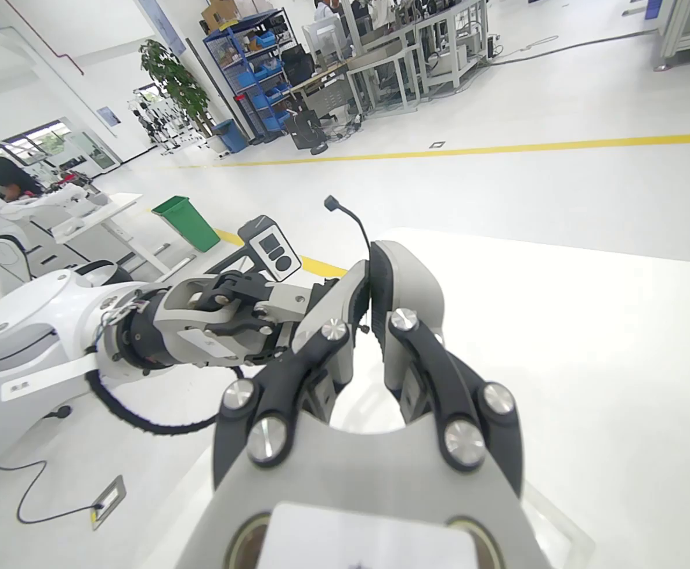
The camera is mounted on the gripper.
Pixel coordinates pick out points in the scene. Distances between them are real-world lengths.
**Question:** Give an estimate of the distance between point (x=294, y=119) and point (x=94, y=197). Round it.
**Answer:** 240 cm.

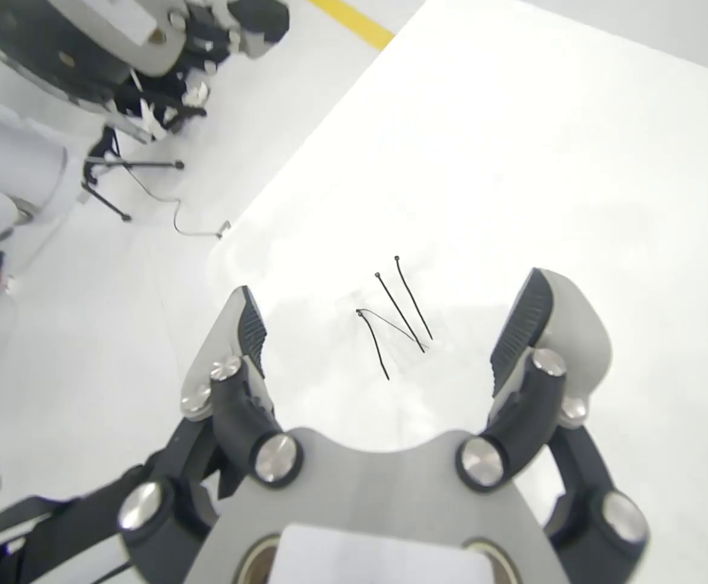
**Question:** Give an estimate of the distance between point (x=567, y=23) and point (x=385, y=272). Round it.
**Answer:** 33 cm.

